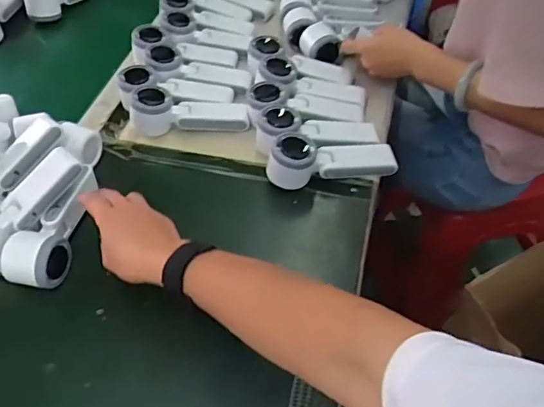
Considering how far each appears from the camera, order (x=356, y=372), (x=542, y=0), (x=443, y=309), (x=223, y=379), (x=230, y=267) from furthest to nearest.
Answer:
1. (x=443, y=309)
2. (x=542, y=0)
3. (x=223, y=379)
4. (x=230, y=267)
5. (x=356, y=372)

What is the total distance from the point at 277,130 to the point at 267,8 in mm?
380

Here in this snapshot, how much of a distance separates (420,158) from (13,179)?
0.624 m

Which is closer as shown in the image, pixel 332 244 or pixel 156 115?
pixel 332 244

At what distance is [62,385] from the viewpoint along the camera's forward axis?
51.4 centimetres

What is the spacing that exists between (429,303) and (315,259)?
0.600m

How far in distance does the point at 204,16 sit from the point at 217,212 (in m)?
0.411

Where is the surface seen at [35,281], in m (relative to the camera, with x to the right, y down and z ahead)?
(-0.252, 0.083, 0.543)

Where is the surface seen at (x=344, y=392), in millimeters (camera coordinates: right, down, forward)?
(53, 138, 372)

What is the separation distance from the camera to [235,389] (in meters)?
0.502

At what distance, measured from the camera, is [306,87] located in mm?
752

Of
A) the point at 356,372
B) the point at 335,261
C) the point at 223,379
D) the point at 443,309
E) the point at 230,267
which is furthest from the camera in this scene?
the point at 443,309

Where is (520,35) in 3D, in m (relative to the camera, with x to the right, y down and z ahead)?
(0.371, -0.251, 0.763)

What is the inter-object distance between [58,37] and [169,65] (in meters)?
0.367

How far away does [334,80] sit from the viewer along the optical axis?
75.6cm

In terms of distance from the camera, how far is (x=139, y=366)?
0.523 meters

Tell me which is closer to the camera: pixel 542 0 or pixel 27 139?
pixel 27 139

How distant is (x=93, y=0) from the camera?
102.3cm

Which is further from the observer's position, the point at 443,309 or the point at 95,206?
the point at 443,309

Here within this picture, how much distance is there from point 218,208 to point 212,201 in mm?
13

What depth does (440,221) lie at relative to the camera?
3.369 feet

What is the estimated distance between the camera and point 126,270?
1.724 feet

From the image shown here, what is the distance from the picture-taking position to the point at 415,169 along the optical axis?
900 mm
